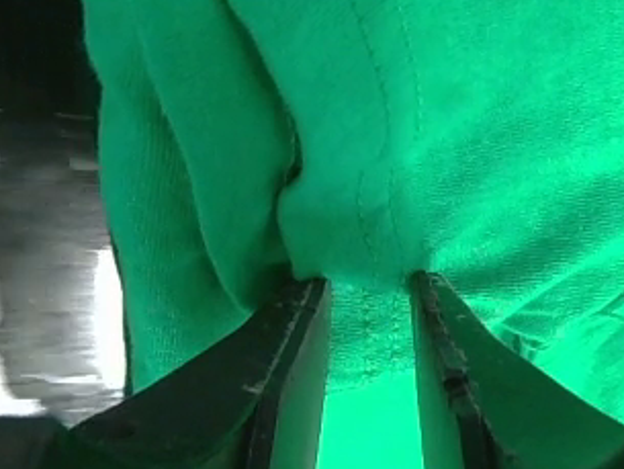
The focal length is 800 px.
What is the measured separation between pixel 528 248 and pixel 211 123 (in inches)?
2.93

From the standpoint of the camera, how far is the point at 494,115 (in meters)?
0.135

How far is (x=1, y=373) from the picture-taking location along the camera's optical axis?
5.70 inches

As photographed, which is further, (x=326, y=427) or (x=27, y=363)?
(x=326, y=427)

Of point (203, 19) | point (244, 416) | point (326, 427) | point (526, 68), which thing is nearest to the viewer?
point (244, 416)

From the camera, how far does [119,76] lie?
11.1 centimetres

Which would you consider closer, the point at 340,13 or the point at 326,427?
the point at 340,13

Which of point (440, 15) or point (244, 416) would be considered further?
point (440, 15)

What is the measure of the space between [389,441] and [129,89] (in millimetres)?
111

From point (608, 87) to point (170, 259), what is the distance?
0.275 feet

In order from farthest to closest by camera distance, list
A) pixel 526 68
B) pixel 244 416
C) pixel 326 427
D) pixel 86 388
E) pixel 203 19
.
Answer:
pixel 326 427 > pixel 86 388 > pixel 526 68 > pixel 203 19 > pixel 244 416

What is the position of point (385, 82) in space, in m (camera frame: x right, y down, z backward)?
(0.012, -0.024, -0.124)

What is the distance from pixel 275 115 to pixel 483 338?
0.046 meters

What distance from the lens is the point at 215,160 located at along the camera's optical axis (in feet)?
0.402

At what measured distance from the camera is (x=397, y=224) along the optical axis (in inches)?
5.62

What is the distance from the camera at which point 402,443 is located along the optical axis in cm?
19.1

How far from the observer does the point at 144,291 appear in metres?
0.138

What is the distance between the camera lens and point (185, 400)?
84 mm

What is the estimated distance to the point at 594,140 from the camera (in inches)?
5.81

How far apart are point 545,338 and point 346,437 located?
0.168ft

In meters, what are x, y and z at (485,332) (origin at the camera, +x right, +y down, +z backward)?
(0.023, 0.013, -0.106)

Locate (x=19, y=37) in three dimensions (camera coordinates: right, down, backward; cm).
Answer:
(-3.7, -2.5, -10.3)

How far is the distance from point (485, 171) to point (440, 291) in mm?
27
